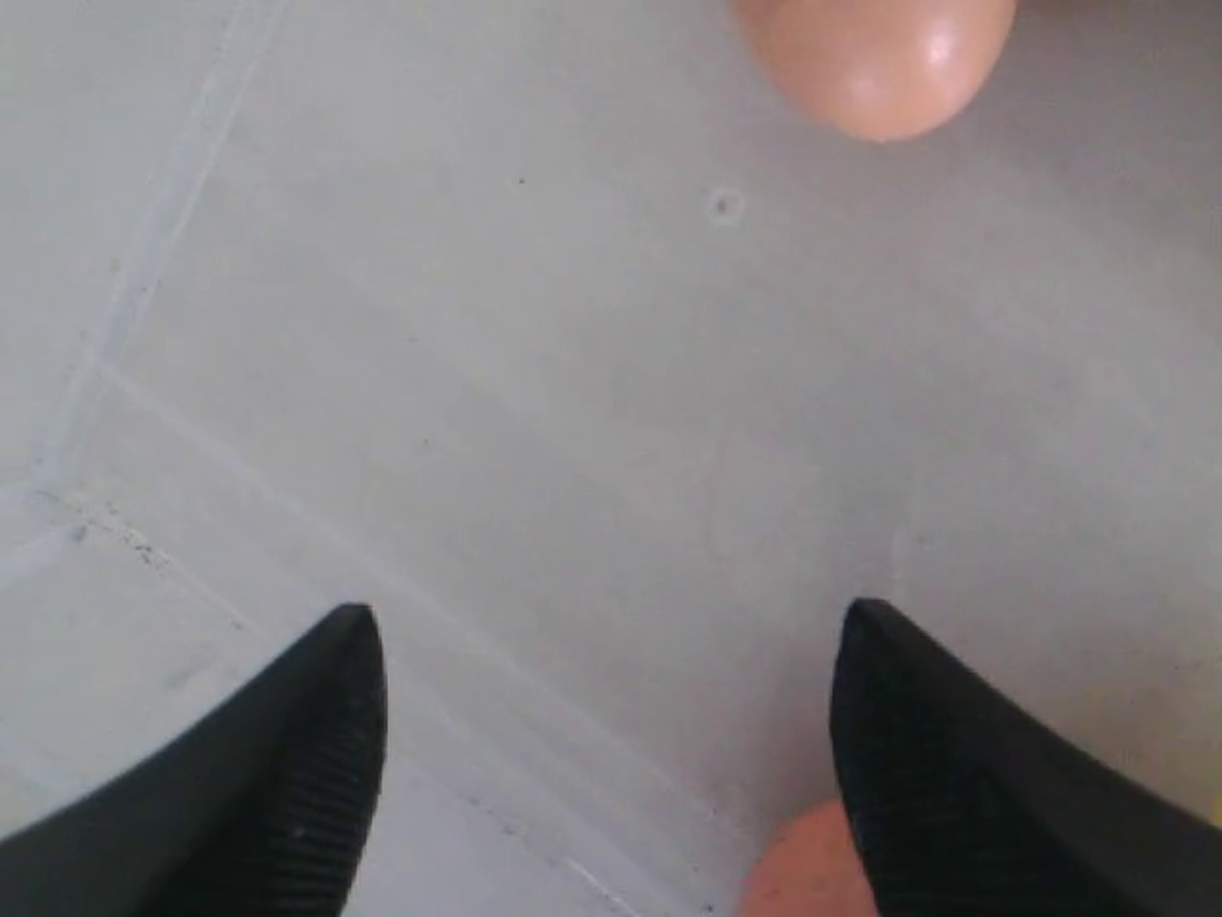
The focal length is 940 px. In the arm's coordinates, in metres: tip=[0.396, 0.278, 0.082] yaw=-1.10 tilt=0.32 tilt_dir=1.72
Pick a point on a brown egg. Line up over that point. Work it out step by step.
Brown egg: pixel (875, 67)
Spot straight below the gripper: (712, 486)
Gap right in the image: about 0.026 m
Gap up in the image: about 0.075 m
Image right, in the arm's axes = (cos(yaw), sin(yaw)) = (cos(-1.10), sin(-1.10)) = (0.454, -0.891)
Image up, in the arm's axes = (-sin(yaw), cos(yaw)) = (0.891, 0.454)
Move = gap right * image right + gap up * image up = 0.026 * (0.454, -0.891) + 0.075 * (0.891, 0.454) = (0.079, 0.011) m
Goal = tip + move = (0.396, 0.278) + (0.079, 0.011) = (0.475, 0.289) m
Length of the move = sqrt(0.079^2 + 0.011^2) = 0.080 m
Lined up before the move (within 0.02 m)? 0.080 >= 0.02, so no
